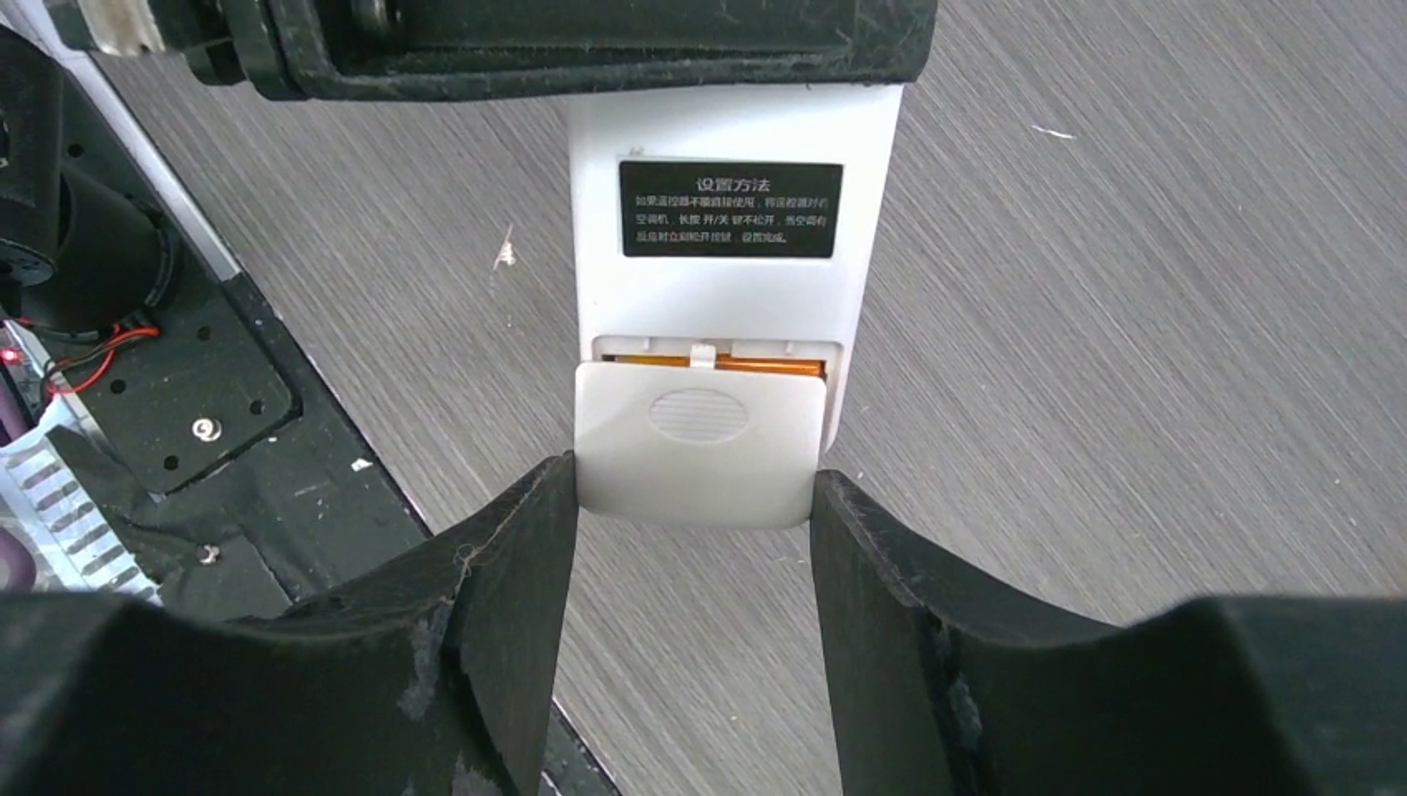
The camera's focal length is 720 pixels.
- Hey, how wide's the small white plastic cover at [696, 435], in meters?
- 0.049 meters wide.
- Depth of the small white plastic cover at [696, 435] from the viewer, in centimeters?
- Estimated at 14.2 centimeters.
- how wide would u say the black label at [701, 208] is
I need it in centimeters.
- The black label at [701, 208]: about 1.6 centimeters.
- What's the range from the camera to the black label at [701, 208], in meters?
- I'd say 0.119 meters.
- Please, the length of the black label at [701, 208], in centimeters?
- Approximately 3.6 centimeters.
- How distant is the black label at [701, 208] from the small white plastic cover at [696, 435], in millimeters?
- 45 millimeters or so.
